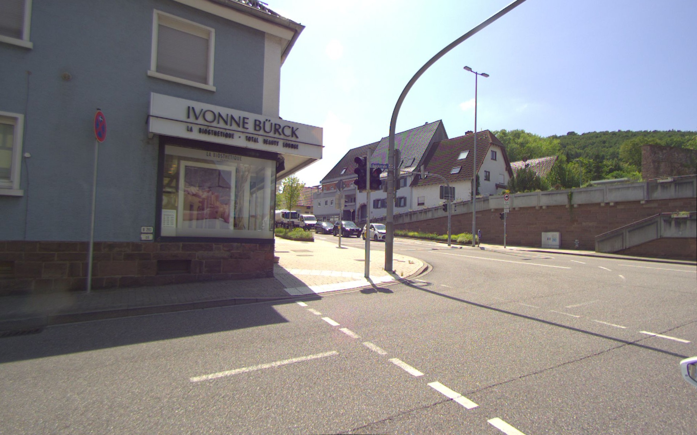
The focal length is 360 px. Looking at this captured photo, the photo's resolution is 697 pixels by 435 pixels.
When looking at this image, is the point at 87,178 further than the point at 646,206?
No

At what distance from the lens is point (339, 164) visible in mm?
70861

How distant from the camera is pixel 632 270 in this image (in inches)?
488

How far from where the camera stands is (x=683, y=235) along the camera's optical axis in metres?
21.4

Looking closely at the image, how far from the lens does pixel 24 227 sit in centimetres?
671

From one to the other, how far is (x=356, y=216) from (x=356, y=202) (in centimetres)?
225

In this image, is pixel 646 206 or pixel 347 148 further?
pixel 347 148

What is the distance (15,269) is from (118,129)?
3144 millimetres

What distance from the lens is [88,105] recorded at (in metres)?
7.23

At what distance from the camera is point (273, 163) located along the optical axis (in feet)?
30.6

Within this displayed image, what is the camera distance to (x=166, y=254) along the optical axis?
796cm

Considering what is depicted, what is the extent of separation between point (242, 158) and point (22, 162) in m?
4.13

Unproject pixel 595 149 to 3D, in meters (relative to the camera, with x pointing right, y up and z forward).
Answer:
(41.49, 11.49, 60.62)

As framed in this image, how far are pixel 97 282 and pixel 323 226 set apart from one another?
35.1 metres

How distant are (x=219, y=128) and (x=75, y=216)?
3.30 m

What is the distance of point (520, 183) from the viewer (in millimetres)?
39733

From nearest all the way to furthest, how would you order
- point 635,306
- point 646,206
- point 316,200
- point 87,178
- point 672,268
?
point 635,306 → point 87,178 → point 672,268 → point 646,206 → point 316,200

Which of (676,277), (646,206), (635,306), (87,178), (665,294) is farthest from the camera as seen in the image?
(646,206)

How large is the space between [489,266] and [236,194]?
29.6 ft

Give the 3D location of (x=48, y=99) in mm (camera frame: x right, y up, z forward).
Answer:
(-5865, 2248, 6927)

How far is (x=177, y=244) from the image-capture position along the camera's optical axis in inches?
318

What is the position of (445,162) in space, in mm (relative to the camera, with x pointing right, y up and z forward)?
(12651, 7316, 47651)

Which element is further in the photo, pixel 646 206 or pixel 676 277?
pixel 646 206
